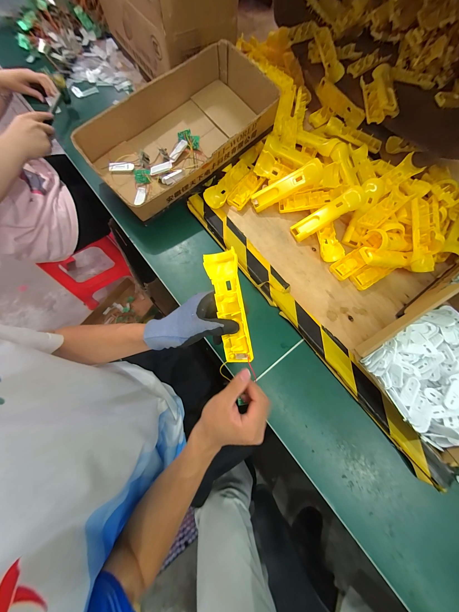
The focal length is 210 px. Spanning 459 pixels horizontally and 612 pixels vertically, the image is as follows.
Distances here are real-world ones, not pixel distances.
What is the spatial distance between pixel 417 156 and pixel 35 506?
102.0 centimetres

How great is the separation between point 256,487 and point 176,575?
1.566ft

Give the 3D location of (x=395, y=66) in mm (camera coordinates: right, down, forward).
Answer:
(501, -724, 636)

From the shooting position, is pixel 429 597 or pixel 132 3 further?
pixel 132 3

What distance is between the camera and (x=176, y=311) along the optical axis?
1.037 feet

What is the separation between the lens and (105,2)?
57.8cm

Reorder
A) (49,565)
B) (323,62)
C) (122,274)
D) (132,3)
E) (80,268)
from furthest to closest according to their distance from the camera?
(80,268)
(122,274)
(323,62)
(132,3)
(49,565)

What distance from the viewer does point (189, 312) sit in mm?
302

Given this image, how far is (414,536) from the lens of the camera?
35.1cm

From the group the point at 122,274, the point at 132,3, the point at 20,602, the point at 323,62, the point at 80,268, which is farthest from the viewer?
the point at 80,268

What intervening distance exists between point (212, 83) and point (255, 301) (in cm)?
57.5

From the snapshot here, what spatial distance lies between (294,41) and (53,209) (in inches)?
35.42

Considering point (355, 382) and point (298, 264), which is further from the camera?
point (298, 264)

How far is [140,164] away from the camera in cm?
49.1

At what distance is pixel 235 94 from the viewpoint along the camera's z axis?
54.5 cm

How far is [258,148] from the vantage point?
0.551 m

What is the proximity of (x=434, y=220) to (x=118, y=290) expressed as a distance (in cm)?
129.7

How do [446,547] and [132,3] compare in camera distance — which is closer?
[446,547]

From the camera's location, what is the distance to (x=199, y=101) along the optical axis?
1.751 ft

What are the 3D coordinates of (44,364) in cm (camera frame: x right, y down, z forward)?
(-23.5, 7.4, 26.7)

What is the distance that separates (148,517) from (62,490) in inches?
7.38

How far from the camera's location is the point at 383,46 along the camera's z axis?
727mm

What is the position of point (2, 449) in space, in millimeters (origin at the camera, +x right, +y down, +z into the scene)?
(-191, 121, 177)
